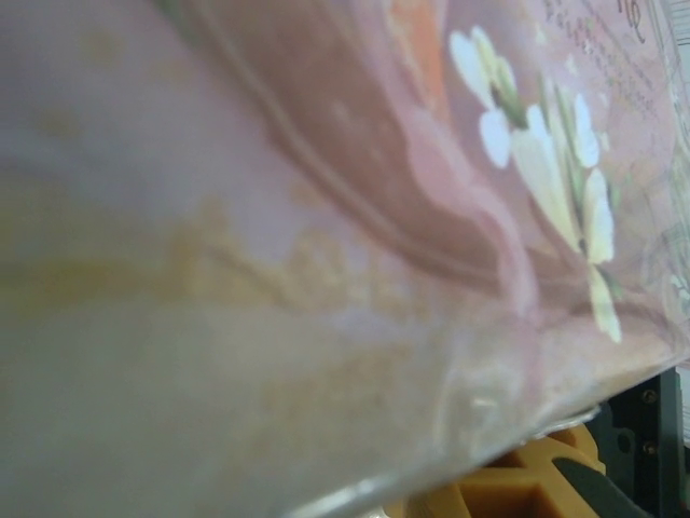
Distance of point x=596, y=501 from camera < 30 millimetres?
no
